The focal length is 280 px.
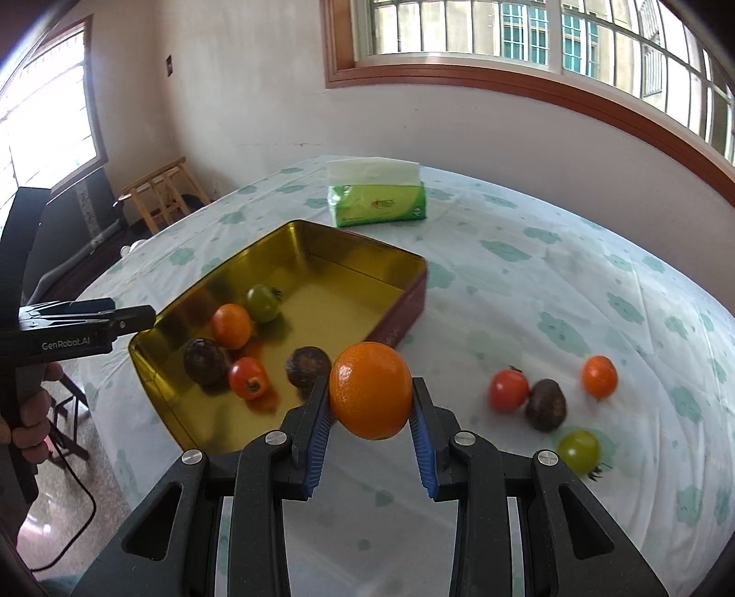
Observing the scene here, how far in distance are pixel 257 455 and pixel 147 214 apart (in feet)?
4.820

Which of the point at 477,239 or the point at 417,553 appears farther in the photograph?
the point at 477,239

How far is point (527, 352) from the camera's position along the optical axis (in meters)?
0.224

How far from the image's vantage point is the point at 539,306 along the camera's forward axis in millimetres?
262

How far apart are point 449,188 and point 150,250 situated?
1.922 feet

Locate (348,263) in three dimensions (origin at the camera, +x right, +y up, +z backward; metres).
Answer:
(-0.022, 0.053, -0.309)

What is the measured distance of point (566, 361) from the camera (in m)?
0.212

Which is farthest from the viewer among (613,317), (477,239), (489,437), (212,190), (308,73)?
(212,190)

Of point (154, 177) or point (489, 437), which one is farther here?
point (154, 177)

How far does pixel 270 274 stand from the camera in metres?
0.317

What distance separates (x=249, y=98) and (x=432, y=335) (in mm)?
1534

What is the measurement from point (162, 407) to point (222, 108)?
1.828m

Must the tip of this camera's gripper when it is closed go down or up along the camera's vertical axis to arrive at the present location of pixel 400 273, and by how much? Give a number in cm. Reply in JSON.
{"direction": "up", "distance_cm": 7.3}

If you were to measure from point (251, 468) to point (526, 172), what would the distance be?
840 mm

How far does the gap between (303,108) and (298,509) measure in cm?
126.2

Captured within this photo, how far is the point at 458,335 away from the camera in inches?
9.58

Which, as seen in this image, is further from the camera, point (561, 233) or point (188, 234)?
point (188, 234)

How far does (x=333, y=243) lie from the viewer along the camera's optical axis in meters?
0.302

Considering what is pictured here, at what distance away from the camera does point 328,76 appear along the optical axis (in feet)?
2.495

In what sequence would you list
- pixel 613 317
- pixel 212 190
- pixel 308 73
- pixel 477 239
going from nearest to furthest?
pixel 613 317 → pixel 477 239 → pixel 308 73 → pixel 212 190

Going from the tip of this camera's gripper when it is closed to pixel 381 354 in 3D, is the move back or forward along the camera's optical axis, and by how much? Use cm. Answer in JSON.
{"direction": "back", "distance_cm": 2.1}

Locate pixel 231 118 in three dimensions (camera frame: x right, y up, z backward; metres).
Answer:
(-0.804, 1.125, -1.223)

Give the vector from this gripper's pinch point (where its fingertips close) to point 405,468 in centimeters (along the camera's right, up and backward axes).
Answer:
(2.3, -6.7, -3.6)

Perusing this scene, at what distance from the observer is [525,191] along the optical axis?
65.6 cm

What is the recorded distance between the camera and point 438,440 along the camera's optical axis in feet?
0.250

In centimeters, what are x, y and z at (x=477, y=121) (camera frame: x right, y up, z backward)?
(30.1, 52.9, -61.9)

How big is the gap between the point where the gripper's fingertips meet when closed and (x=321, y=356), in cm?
8.6
